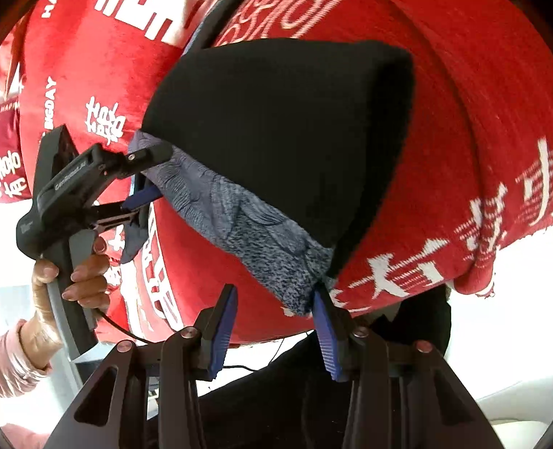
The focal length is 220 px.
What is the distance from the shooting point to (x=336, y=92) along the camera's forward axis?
0.268ft

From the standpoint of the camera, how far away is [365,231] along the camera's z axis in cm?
10.4

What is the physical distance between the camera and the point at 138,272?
522 millimetres

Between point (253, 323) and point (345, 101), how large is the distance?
0.639ft

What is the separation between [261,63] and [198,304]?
25.0 cm

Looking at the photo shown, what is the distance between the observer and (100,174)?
12.2 centimetres

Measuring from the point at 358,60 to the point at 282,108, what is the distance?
47 millimetres

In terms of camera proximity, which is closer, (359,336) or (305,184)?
(359,336)

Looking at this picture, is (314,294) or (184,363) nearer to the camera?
(184,363)

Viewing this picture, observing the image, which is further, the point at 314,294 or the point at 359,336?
the point at 314,294

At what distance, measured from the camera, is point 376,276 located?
0.123 metres

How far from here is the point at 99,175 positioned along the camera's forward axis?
122 millimetres

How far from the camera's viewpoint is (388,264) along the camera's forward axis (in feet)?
0.374

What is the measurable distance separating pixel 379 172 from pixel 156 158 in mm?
165

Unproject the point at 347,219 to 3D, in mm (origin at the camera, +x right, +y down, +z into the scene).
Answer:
(32, -2, 98)

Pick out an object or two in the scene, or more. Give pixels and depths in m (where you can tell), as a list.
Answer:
- pink sleeve [11, 364]
- waistband [250, 222]: 0.131 m
- pants [279, 132]: 0.107 m

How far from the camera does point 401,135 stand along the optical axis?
7.6 centimetres

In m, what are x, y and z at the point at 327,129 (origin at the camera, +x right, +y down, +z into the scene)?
(0.022, -0.041, 0.090)
